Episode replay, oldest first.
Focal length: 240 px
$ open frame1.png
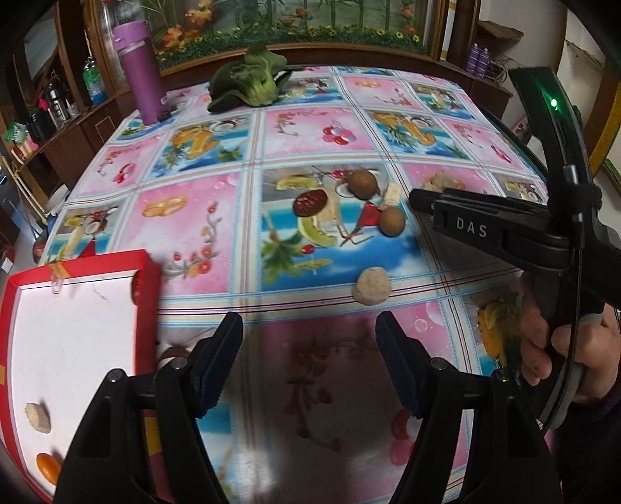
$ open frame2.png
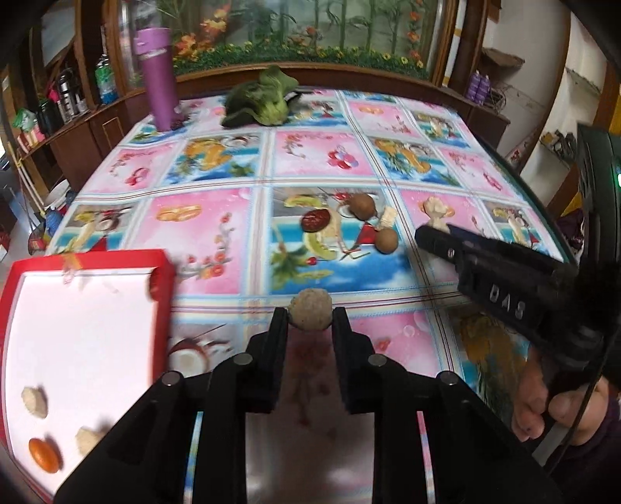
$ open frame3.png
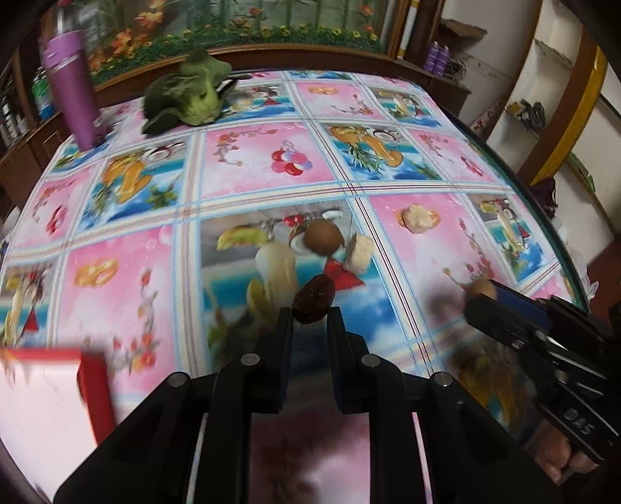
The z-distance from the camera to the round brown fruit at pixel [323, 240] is 15.5 centimetres.
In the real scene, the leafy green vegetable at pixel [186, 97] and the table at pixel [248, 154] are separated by 11.8 centimetres, point to point.
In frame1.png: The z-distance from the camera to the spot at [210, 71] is 81.2 centimetres.
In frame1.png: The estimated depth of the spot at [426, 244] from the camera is 17.6 centimetres.
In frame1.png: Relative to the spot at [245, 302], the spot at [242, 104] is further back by 16.5 centimetres.
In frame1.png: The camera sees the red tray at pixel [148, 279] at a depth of 13.7 centimetres.
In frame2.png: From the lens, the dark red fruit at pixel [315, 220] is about 20.7 centimetres away.
